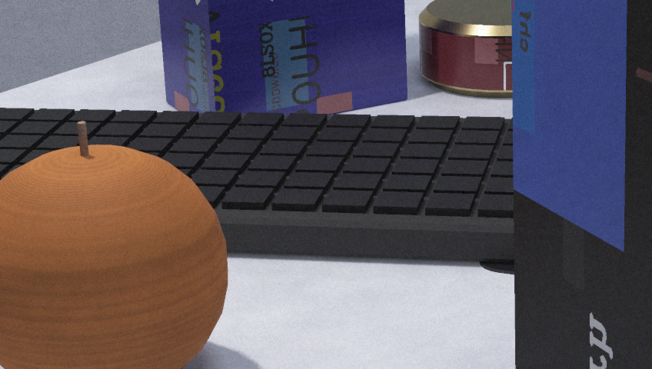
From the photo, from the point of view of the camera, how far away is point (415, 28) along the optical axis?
939 mm

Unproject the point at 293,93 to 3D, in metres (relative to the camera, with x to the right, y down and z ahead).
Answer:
(-0.015, -0.041, 0.780)

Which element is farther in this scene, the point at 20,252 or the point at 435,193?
the point at 435,193

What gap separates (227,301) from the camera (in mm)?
591

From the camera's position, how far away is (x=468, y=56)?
2.624ft

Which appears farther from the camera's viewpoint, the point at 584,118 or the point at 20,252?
the point at 20,252

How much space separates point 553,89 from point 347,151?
282mm

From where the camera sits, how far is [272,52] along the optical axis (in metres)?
0.770

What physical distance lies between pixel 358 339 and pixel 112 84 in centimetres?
33.9

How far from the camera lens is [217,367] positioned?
54.1cm

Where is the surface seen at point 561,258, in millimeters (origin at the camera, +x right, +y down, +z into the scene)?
(57, 18, 415)

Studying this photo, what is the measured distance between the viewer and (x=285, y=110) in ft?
2.562

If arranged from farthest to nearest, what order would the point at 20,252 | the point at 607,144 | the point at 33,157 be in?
1. the point at 33,157
2. the point at 20,252
3. the point at 607,144

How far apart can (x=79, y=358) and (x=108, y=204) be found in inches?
1.76

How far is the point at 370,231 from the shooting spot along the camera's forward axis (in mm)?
614

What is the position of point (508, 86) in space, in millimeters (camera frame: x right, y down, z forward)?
(85, -46, 799)

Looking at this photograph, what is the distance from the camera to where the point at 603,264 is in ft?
1.306

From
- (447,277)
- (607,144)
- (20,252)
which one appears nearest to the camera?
(607,144)

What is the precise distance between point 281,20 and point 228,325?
23.0 centimetres

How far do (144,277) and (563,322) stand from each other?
0.129 metres

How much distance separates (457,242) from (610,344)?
209 millimetres

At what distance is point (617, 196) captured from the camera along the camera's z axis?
0.387 metres

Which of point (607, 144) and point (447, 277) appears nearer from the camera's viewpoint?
point (607, 144)
